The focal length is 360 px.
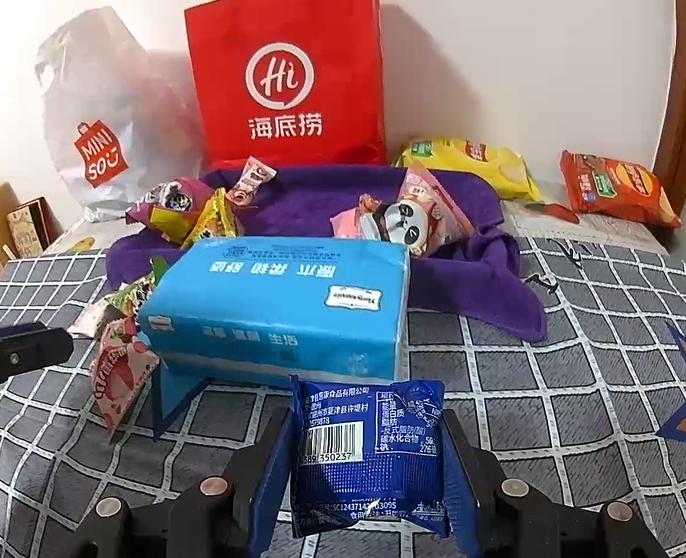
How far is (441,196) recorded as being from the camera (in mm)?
286

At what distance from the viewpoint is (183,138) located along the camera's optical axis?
0.448 metres

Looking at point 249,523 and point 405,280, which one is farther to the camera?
point 405,280

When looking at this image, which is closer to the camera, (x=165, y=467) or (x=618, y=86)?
(x=165, y=467)

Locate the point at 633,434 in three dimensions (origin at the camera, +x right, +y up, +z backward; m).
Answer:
(0.172, -0.086, -0.150)

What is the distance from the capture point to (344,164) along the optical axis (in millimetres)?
426

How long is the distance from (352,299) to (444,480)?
108mm

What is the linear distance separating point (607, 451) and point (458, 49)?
0.491 meters

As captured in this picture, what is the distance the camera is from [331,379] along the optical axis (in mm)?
191

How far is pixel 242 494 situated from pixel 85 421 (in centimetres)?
19.9

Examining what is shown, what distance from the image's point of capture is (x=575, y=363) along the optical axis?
0.199 meters

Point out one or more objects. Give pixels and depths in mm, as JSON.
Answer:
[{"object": "red paper bag", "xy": [288, 70], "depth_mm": 370}, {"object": "white MINISO bag", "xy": [97, 117], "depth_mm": 369}, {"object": "blue snack packet", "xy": [365, 454], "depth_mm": 93}]

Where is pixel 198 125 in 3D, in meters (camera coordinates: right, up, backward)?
(-0.211, 0.229, -0.471)

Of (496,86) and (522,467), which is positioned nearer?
(522,467)

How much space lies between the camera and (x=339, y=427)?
0.101 metres

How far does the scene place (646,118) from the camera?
0.384 meters

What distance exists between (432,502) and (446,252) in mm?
234

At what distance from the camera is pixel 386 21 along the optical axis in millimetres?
403
